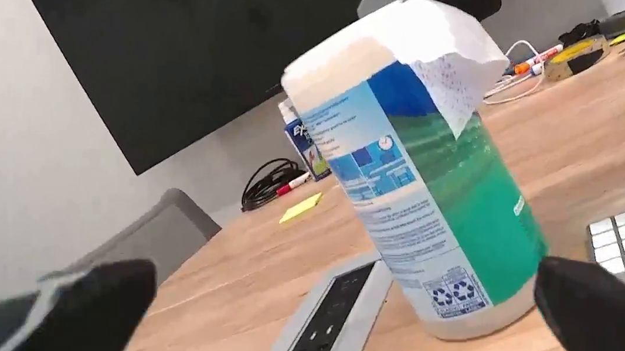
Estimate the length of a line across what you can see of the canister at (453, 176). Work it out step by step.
Physical size ≈ 21.3 cm
Endpoints: (360, 17), (530, 308)
Apparent size = sqrt((530 - 360)^2 + (308 - 17)^2) = 337 px
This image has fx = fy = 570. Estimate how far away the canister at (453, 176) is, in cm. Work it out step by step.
Depth = focal length * physical size / apparent size = 570 * 21.3 / 337 = 36.0 cm
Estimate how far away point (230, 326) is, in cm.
64.6
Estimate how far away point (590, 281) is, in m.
0.094
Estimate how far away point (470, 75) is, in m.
0.352
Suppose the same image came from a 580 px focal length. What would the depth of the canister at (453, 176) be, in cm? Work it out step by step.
Depth = focal length * physical size / apparent size = 580 * 21.3 / 337 = 36.7 cm
